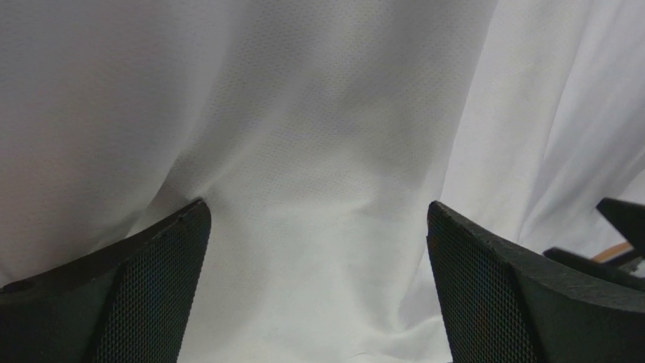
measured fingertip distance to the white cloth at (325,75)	1.9 inches.
